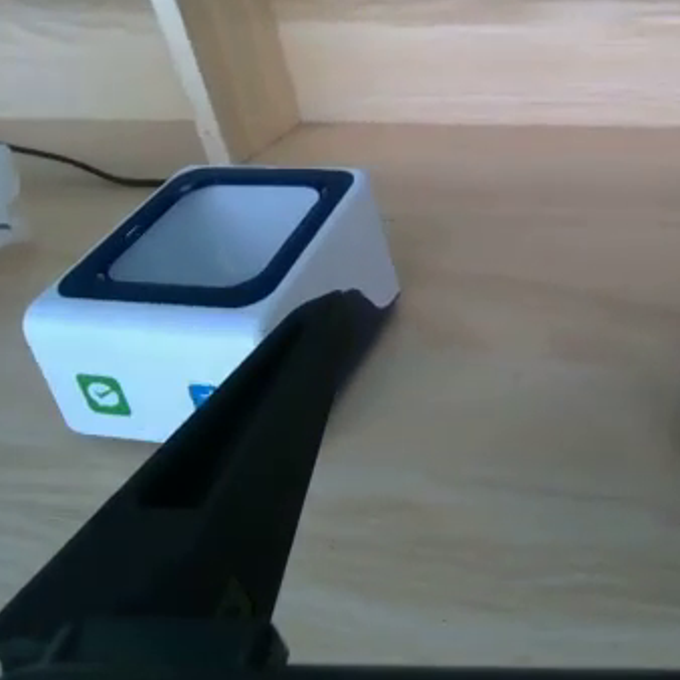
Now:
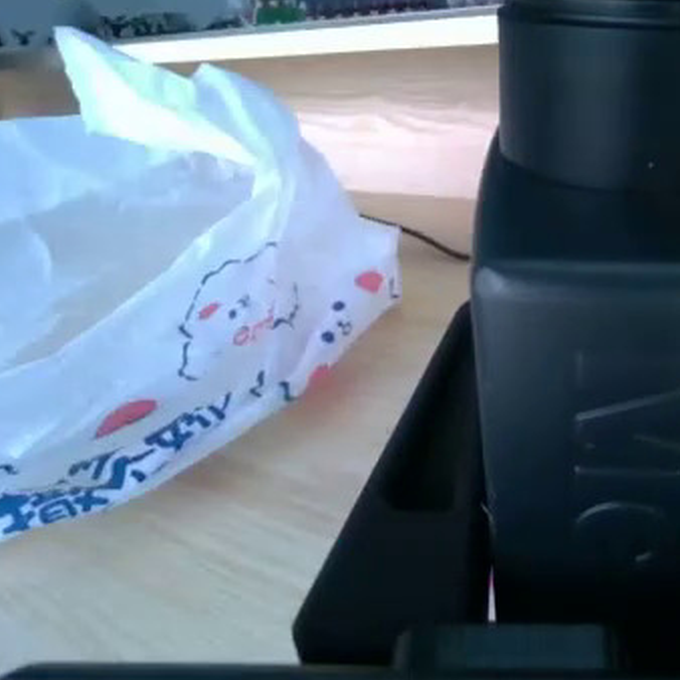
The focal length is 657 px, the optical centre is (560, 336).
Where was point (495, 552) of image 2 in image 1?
on the gripper
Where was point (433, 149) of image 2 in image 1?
[88, 61]
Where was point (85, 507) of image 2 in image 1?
out of view
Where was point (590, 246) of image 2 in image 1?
on the gripper
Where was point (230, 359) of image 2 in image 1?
out of view
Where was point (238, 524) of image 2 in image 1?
out of view
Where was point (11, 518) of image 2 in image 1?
out of view
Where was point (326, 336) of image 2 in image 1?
out of view
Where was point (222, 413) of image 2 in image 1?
out of view
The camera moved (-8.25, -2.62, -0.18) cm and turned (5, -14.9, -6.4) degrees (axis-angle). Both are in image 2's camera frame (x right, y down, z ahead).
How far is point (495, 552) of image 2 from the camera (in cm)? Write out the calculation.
In image 1: it moves with the camera, so can't triangulate
Estimated depth ≈ 7.8 cm
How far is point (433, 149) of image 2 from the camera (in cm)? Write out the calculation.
In image 1: (88, 61)
Lens distortion: small
Corrected for the turn = (88, 61) rotated by (-5, 14.9, 6.4) degrees = (344, 122)
Disparity in x = 344 - 433 = -89 px
Pixels from centre = 344 - 560 = -216 px
Depth = (focal length · move right - pixels from centre · move ahead) / disparity = (657 · (-8.25) - (-216) · (-0.18)) / (-89) = (-5420.25 - 38.88) / (-89) = -5459.13 / (-89) = 61.3 cm
